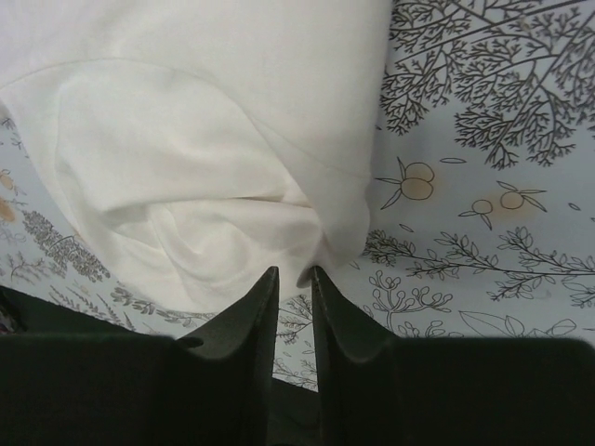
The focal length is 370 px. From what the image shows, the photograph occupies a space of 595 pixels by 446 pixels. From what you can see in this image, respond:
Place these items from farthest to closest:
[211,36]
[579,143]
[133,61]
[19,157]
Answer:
[19,157] → [133,61] → [211,36] → [579,143]

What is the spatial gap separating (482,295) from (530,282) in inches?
0.69

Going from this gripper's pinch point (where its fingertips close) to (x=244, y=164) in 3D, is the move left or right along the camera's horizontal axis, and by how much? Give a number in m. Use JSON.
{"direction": "left", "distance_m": 0.021}

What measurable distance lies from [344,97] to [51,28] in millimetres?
136

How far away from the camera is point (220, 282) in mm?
189

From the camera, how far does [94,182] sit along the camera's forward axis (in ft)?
0.567

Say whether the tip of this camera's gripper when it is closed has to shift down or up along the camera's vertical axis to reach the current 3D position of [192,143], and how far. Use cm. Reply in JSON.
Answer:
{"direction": "up", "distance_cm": 5.4}

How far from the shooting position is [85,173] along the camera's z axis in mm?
175

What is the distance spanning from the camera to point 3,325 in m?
0.457

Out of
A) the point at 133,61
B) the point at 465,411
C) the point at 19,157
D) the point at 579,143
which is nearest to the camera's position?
the point at 465,411

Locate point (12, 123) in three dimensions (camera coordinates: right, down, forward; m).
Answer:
(-0.168, -0.061, 0.212)

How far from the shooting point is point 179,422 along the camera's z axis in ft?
0.124

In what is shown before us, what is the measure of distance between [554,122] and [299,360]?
0.600ft

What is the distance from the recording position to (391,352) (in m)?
0.033

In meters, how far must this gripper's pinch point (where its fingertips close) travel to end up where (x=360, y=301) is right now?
0.043

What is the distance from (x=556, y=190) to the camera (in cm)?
11.0

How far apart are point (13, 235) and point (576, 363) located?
38.3 cm

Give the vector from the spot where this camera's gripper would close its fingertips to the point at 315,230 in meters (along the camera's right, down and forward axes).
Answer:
(0.009, -0.018, 0.008)

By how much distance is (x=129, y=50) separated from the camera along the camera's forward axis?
0.475 feet

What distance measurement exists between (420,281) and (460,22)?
0.095m

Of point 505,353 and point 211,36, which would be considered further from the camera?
point 211,36

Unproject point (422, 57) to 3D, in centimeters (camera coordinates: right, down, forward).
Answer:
(3.6, -5.0, 10.6)

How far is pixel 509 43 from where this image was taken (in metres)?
0.095

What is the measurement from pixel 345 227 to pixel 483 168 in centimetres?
5.3

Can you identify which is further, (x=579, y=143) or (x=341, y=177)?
(x=341, y=177)

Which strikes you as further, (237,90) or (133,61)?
(133,61)

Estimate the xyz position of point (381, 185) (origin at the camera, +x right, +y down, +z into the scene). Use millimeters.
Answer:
(31, -15, 135)
